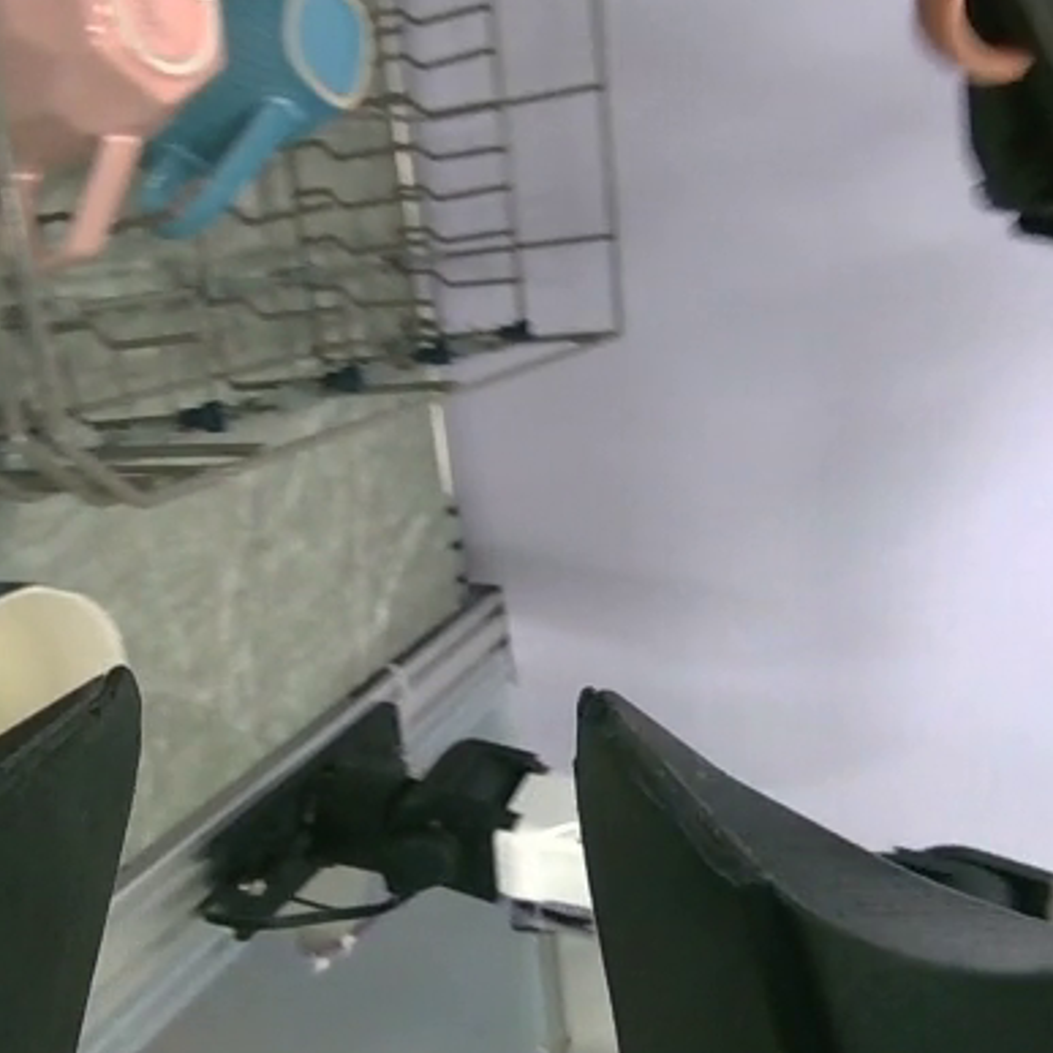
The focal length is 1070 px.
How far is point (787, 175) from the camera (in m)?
0.685
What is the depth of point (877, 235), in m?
0.671
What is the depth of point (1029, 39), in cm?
25.7
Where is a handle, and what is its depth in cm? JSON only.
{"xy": [278, 115], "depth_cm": 43.5}
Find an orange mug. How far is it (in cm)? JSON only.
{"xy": [104, 12], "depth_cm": 33.1}
